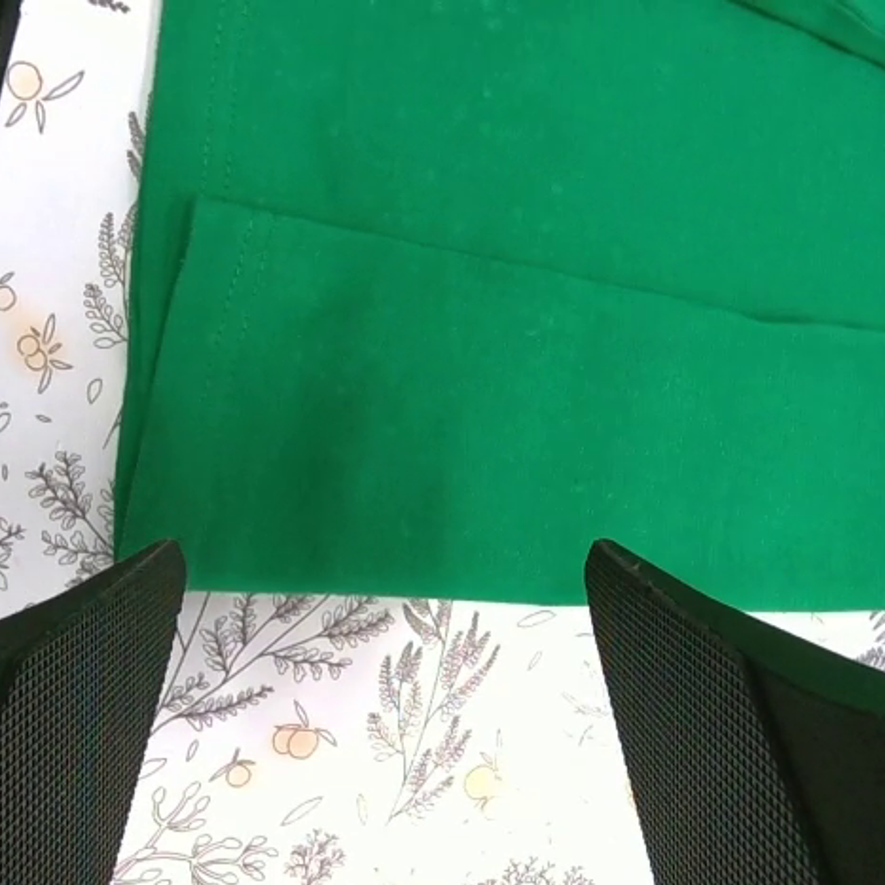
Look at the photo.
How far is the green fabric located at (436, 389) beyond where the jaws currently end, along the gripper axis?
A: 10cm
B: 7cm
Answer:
B: 7cm
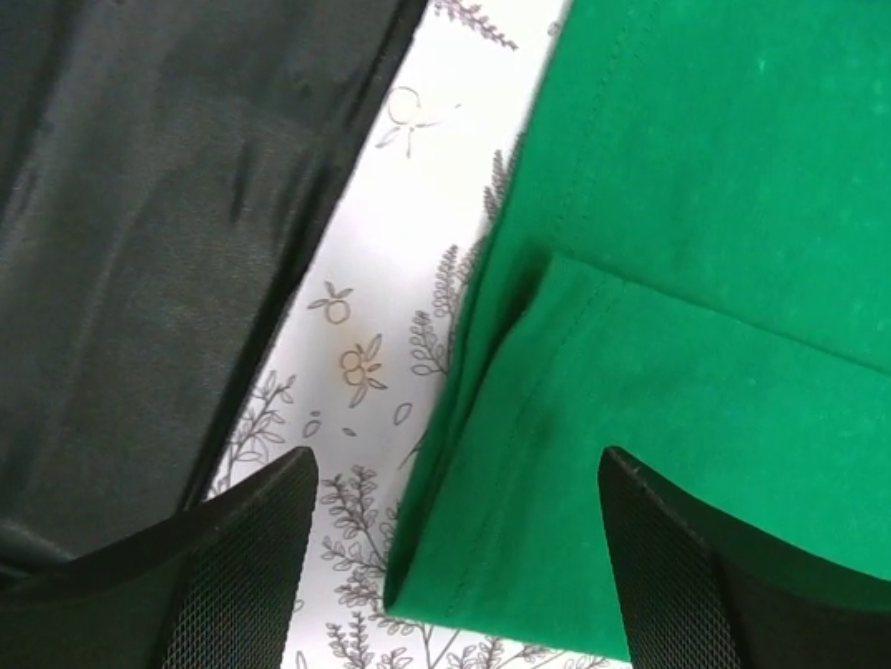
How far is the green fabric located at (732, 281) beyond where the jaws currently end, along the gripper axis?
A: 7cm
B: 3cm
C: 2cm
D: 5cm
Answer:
D: 5cm
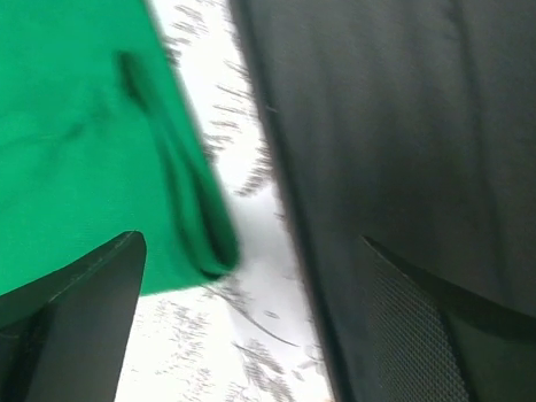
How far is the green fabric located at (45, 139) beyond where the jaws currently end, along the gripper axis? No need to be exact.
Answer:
6cm
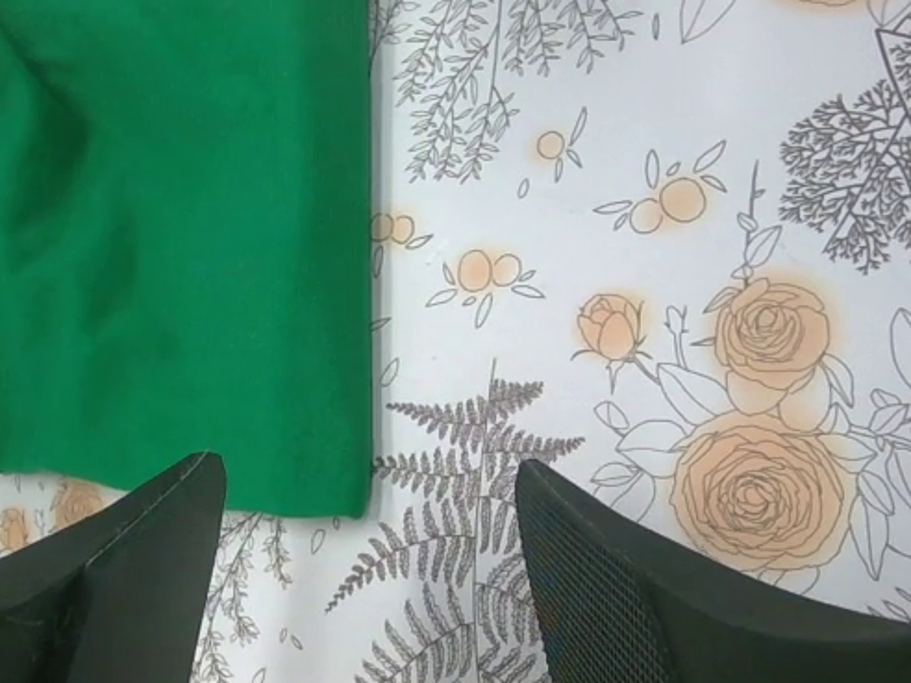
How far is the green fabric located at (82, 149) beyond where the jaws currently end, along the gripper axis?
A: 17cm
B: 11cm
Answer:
A: 17cm
